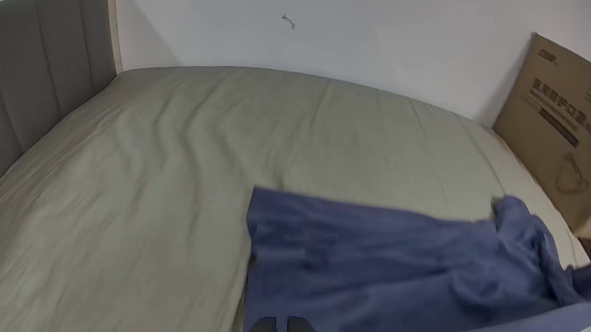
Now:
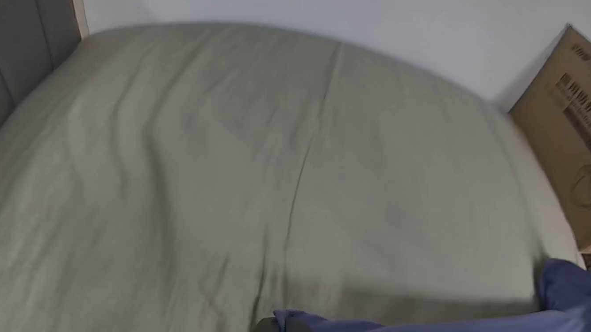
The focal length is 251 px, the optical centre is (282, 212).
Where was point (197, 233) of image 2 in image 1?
[218, 190]
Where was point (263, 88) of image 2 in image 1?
[268, 110]
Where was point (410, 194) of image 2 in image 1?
[382, 176]
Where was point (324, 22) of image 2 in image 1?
[317, 63]
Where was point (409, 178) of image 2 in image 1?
[382, 166]
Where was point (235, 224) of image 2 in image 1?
[245, 186]
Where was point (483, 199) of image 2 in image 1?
[455, 184]
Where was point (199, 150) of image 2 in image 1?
[221, 145]
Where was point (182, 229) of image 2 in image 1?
[207, 188]
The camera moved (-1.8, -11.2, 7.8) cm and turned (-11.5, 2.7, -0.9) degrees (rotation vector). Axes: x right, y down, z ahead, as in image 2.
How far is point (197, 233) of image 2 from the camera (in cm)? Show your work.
Same point in image 1: (218, 190)
Lens distortion: small
Without the rotation = (218, 190) rotated by (11.5, -2.7, 0.9) degrees = (203, 136)
Disparity in y = 136 − 233 = -97 px
Pixels from centre = 136 − 212 = -76 px
Depth = (focal length × move down − pixels from centre × move ahead) / disparity = (251 × (-11.2) − (-76) × 7.8) / (-97) = (-2811.2 − (-592.8)) / (-97) = -2218.4 / (-97) = 22.9 cm
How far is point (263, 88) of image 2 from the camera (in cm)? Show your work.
Same point in image 1: (268, 110)
Lens distortion: too large to triangulate
Depth by eye ≈ 35.3 cm
